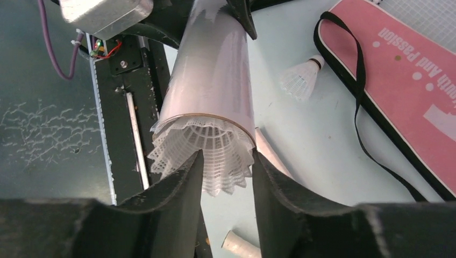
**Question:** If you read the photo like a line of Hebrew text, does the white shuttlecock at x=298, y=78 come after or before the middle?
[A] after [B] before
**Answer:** B

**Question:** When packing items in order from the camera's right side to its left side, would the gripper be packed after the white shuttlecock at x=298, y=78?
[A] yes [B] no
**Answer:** A

